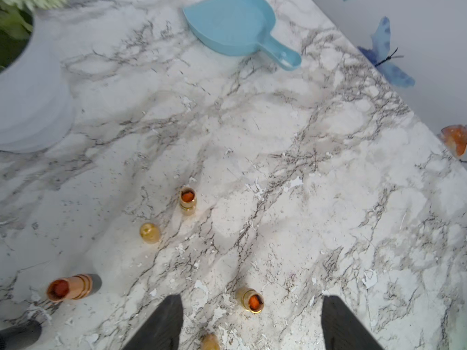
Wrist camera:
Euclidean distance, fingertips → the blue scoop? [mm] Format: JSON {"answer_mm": 401}
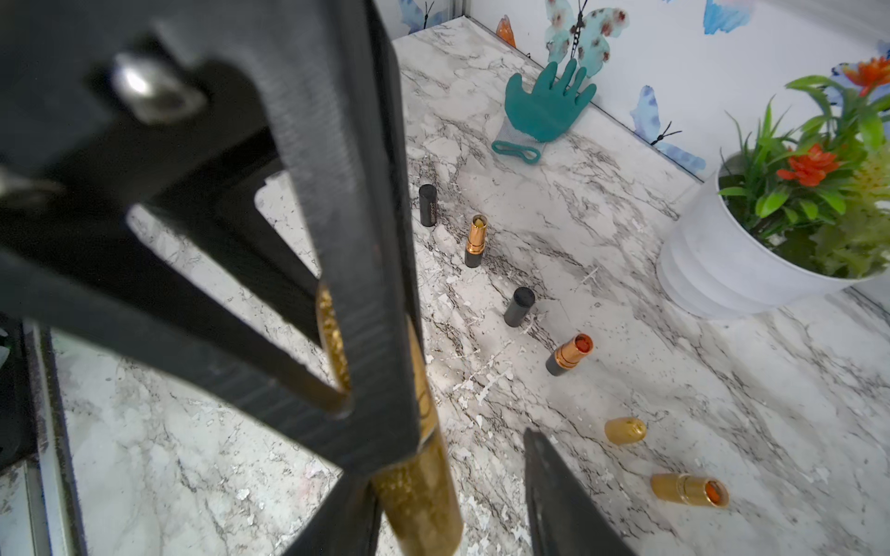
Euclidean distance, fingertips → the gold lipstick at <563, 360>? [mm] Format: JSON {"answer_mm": 194}
